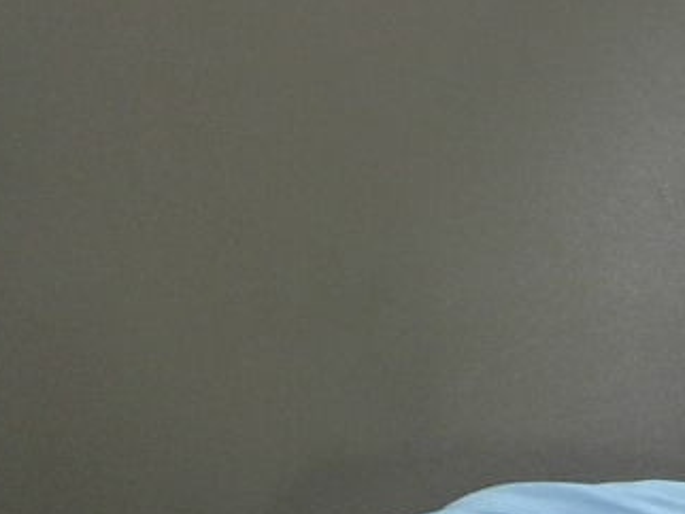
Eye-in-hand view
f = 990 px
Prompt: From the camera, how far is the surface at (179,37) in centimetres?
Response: 26.2 cm, roughly.

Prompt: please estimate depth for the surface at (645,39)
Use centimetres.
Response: About 27.2 cm.

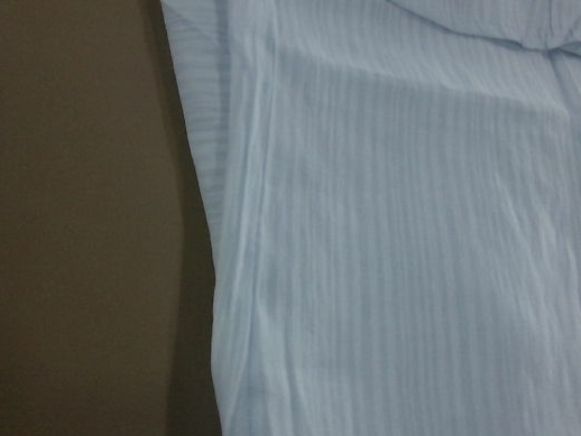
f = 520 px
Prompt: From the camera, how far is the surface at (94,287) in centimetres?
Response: 16.8 cm, roughly.

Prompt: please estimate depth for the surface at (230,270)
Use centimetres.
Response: About 17.9 cm.

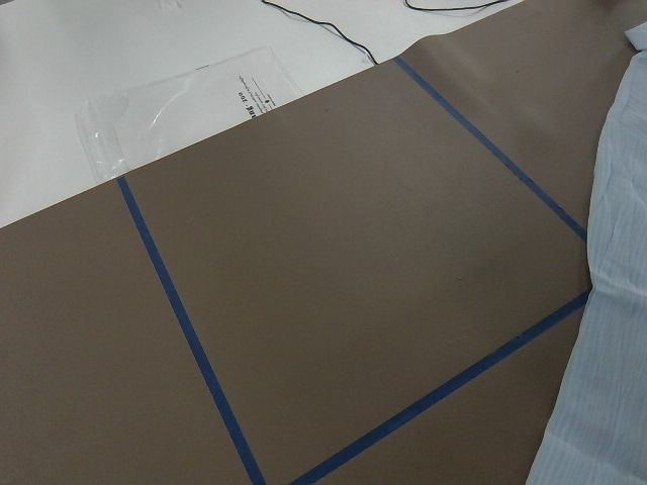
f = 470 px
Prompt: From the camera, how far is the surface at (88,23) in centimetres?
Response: 90.5 cm, roughly.

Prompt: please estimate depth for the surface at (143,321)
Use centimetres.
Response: About 46.6 cm.

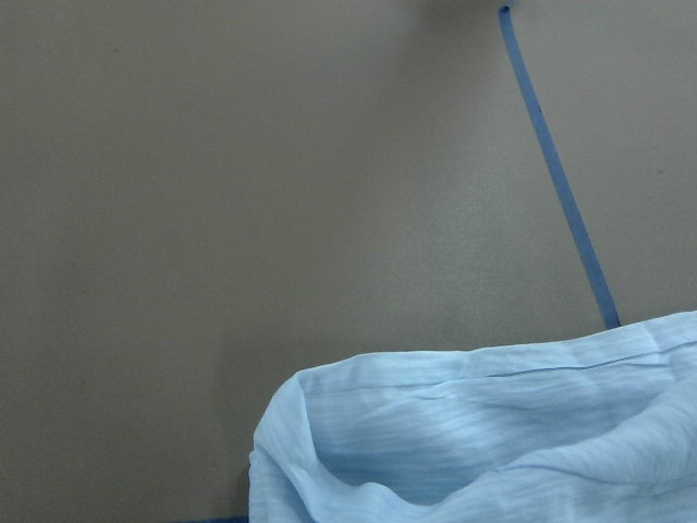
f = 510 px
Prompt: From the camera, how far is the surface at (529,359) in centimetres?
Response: 25.5 cm, roughly.

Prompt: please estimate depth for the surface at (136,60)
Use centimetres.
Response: About 32.7 cm.

